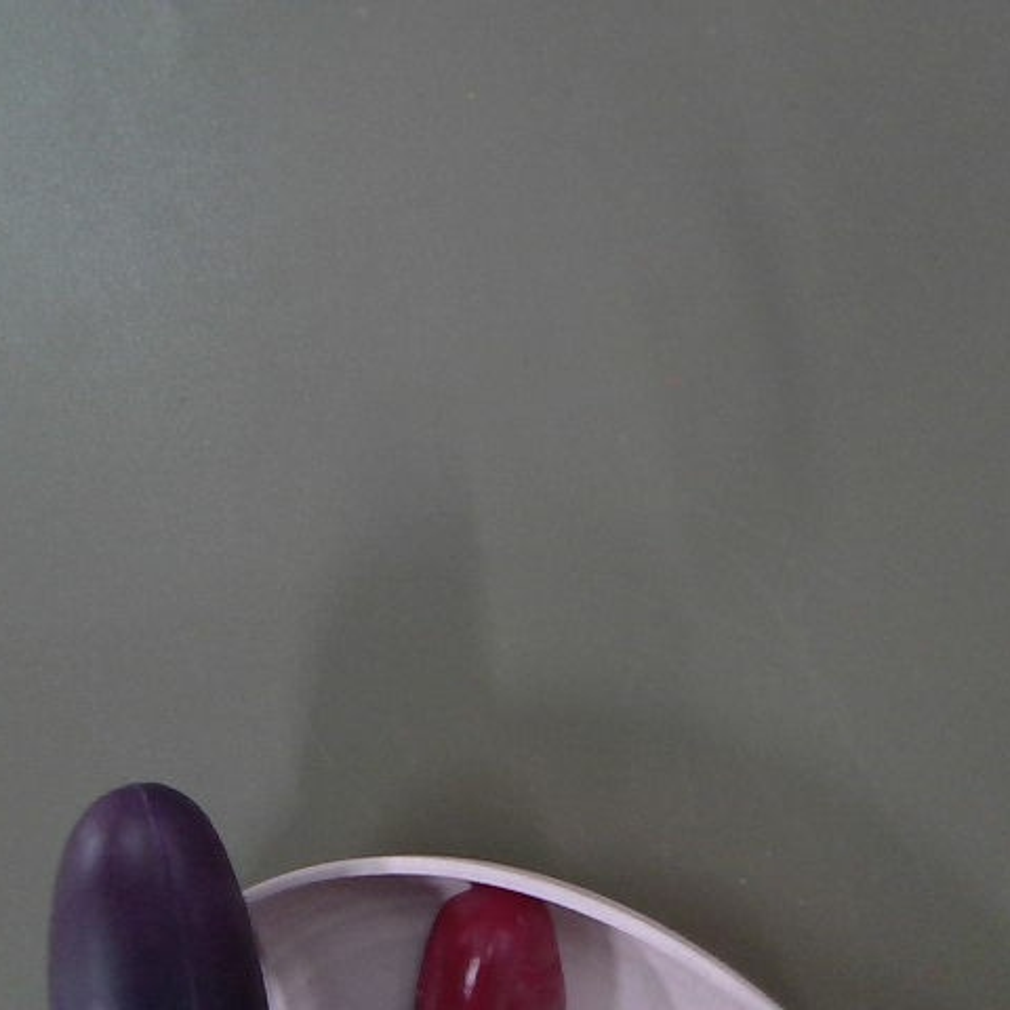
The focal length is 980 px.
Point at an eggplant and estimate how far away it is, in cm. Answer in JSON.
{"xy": [148, 926], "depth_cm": 17.7}
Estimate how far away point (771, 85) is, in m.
0.19
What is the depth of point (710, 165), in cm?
19.2
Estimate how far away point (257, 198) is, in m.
0.23
